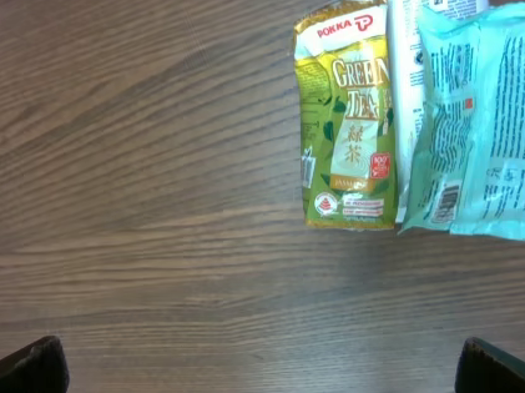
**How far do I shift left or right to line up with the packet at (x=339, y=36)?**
right 4.2 centimetres

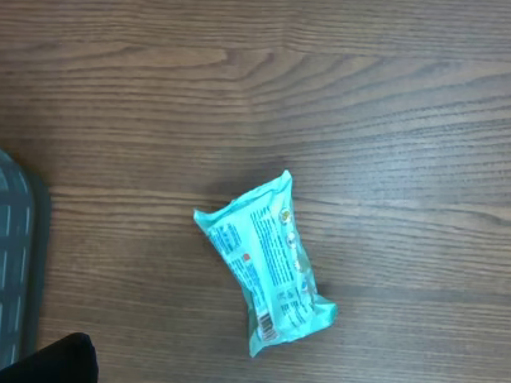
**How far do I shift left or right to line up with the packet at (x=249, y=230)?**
left 4.2 centimetres

